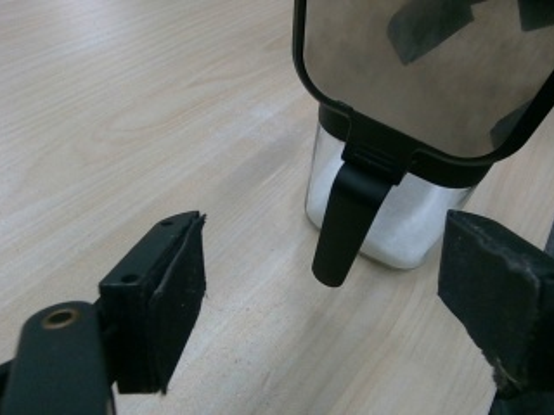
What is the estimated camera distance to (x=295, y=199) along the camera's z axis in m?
0.222

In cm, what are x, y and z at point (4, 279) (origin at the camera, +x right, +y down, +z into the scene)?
(-12.7, 3.3, 17.9)

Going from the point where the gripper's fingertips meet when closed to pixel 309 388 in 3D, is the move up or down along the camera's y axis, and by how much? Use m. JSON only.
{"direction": "down", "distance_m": 0.068}

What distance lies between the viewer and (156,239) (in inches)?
3.27

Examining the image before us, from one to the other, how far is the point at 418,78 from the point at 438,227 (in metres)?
0.088

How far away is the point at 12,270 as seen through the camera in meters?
0.182

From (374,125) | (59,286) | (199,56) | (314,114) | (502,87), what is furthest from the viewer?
(199,56)

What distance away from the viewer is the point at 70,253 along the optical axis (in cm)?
19.0

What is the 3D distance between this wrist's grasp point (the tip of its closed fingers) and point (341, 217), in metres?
0.027

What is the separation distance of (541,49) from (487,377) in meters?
0.142

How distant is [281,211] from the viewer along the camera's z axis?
8.47 inches

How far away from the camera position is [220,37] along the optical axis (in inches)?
13.37

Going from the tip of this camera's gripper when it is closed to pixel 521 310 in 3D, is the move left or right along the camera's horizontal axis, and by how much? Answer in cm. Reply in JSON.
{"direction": "right", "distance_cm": 3.1}

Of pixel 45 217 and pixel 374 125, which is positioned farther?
pixel 45 217

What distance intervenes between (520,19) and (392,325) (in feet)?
0.448

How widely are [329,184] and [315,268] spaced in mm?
39

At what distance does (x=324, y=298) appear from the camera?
0.183 metres

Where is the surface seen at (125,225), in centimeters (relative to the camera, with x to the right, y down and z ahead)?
(-8.0, 1.0, 20.3)

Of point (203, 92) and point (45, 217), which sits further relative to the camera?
point (203, 92)

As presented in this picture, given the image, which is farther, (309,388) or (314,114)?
(314,114)

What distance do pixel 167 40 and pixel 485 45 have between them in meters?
0.300

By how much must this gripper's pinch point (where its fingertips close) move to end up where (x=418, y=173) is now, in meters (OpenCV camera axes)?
(0.038, -0.020, 0.025)

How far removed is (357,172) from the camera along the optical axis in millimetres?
132

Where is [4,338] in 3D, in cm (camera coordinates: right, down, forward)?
(-11.5, 5.5, 16.3)

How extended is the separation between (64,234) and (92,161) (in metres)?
0.054

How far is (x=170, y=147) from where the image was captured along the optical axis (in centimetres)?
24.2

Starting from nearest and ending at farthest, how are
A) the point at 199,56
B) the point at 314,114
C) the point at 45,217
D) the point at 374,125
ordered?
1. the point at 374,125
2. the point at 45,217
3. the point at 314,114
4. the point at 199,56
